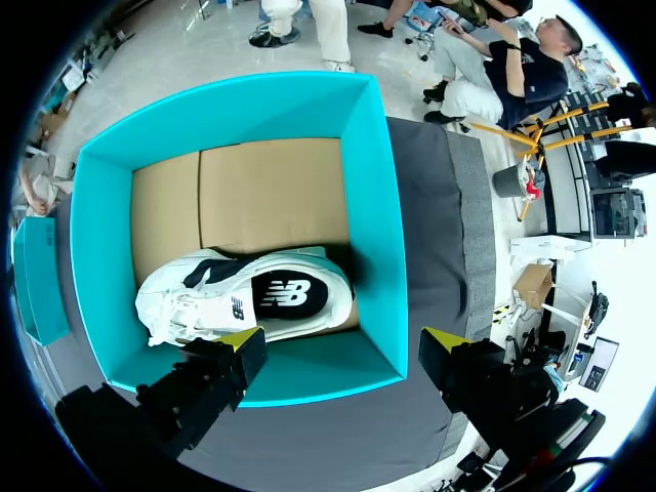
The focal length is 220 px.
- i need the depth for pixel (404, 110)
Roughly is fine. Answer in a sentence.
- Pixel (404, 110) has a depth from the camera of 1137mm.
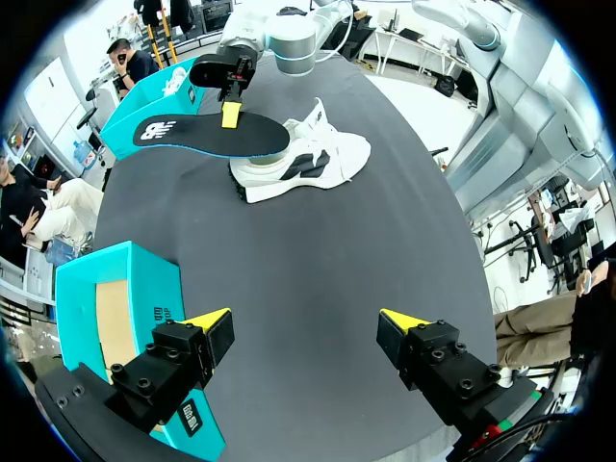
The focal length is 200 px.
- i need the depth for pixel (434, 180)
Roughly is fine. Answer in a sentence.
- Pixel (434, 180) has a depth from the camera of 434mm.
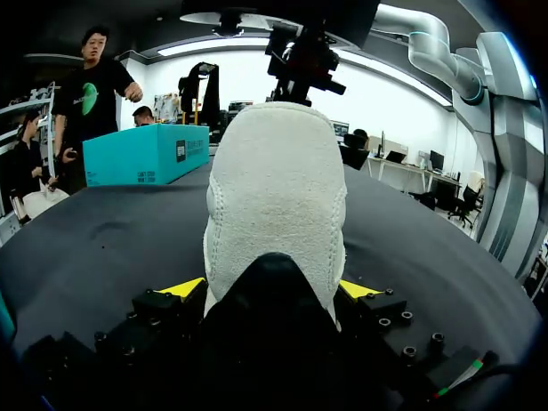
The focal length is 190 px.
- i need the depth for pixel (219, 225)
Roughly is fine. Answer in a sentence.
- Pixel (219, 225) has a depth from the camera of 77mm.
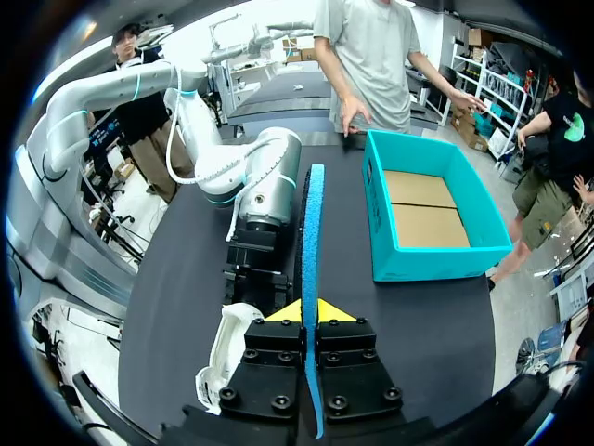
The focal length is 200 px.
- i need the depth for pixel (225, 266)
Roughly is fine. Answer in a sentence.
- Pixel (225, 266) has a depth from the camera of 415mm.
